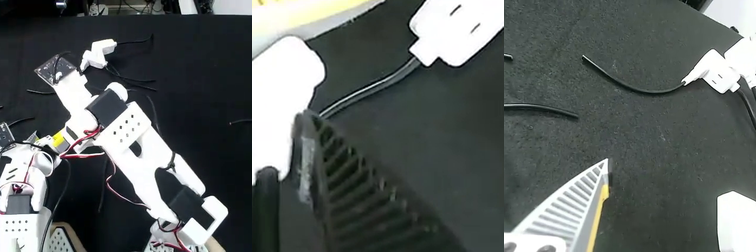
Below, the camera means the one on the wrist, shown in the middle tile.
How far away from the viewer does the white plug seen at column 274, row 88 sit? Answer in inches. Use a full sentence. Seen from the camera, the white plug seen at column 274, row 88 lies at a depth of 5.4 inches.
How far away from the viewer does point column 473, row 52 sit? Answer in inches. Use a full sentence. Seen from the camera, point column 473, row 52 lies at a depth of 9.5 inches.
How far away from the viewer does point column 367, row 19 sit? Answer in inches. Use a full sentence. Seen from the camera, point column 367, row 19 lies at a depth of 9.9 inches.
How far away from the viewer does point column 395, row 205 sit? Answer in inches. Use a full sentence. Seen from the camera, point column 395, row 205 lies at a depth of 4.1 inches.
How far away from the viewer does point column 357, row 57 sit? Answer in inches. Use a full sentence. Seen from the camera, point column 357, row 57 lies at a depth of 10.1 inches.
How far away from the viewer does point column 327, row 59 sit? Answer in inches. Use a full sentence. Seen from the camera, point column 327, row 59 lies at a depth of 10.1 inches.
